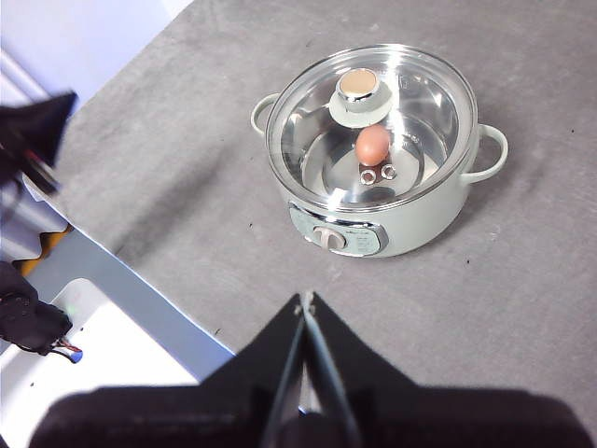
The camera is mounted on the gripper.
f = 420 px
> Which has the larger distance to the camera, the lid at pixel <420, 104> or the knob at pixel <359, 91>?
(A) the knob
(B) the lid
(B) the lid
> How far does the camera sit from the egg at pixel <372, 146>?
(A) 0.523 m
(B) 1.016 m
(A) 0.523 m
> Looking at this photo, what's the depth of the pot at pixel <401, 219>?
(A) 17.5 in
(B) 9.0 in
(A) 17.5 in
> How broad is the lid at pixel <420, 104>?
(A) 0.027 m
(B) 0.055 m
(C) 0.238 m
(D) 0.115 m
(C) 0.238 m
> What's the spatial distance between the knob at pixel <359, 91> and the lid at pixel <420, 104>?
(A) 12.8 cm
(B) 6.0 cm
(A) 12.8 cm
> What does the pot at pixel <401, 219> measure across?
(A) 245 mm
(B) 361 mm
(A) 245 mm
